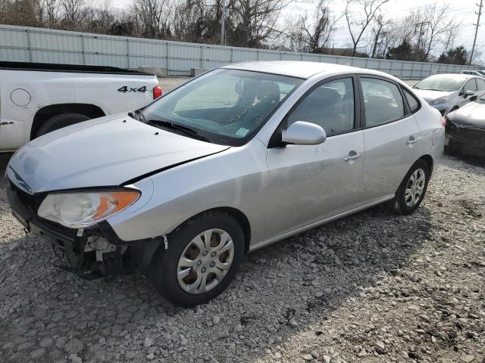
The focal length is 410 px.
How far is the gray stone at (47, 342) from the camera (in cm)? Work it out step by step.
Edge pixels: (39, 342), (53, 342)
True span ≈ 8.3 cm
Span in pixels = 53 − 39 = 14 px
Distance from the camera = focal length × true span ÷ span in pixels = 410 × 8.3 ÷ 14 = 243.1 cm
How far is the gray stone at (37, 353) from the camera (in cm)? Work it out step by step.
Edge pixels: (31, 355), (45, 350)
True span ≈ 9.0 cm
Span in pixels = √((45 − 31)² + (355 − 350)²) = 15 px
Distance from the camera = focal length × true span ÷ span in pixels = 410 × 9.0 ÷ 15 = 246.0 cm
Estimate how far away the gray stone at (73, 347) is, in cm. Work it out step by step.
Edge pixels: (64, 346), (84, 346)
True span ≈ 12.0 cm
Span in pixels = 84 − 64 = 20 px
Distance from the camera = focal length × true span ÷ span in pixels = 410 × 12.0 ÷ 20 = 246.0 cm
